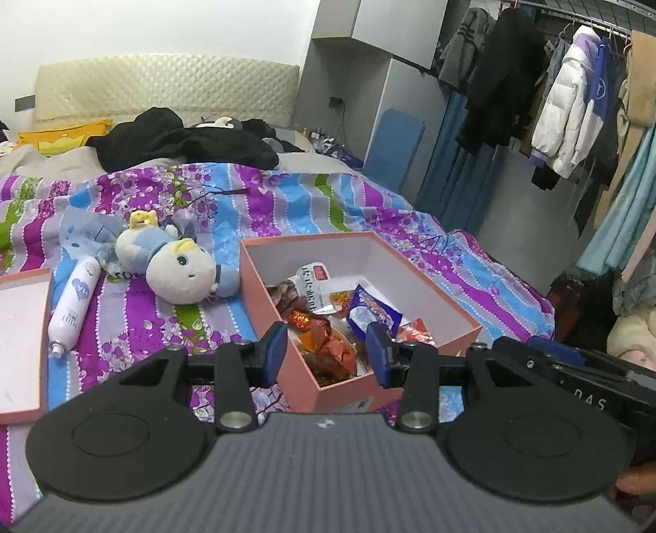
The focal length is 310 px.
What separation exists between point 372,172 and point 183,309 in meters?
1.799

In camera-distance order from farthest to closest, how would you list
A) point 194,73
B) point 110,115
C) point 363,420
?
point 194,73 → point 110,115 → point 363,420

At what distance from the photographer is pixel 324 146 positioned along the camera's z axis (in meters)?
2.188

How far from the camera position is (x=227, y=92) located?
1729 mm

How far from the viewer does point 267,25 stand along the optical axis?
1.637 m

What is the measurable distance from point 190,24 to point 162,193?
61.56 inches

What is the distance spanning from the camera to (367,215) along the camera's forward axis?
3.312 feet

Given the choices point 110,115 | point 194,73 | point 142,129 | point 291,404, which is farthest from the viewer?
point 194,73

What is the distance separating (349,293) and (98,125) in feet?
5.683

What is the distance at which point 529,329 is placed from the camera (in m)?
0.682

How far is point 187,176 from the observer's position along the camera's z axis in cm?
77.4

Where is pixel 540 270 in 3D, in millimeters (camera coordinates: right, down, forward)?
(1583, 99, 1885)

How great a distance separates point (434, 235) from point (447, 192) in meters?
1.659

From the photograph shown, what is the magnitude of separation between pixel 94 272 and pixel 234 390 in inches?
23.55

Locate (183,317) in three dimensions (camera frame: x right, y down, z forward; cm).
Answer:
(-25.7, 10.9, 49.8)

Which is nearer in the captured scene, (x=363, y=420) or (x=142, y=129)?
(x=363, y=420)

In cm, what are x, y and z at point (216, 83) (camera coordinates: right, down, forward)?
(-71.8, -111.9, 166.1)

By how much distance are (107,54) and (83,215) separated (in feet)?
5.243

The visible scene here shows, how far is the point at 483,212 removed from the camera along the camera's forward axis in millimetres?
2283

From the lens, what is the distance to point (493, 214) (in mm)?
2208

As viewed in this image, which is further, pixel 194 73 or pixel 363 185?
pixel 194 73

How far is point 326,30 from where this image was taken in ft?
5.390

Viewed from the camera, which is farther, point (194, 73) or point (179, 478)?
point (194, 73)
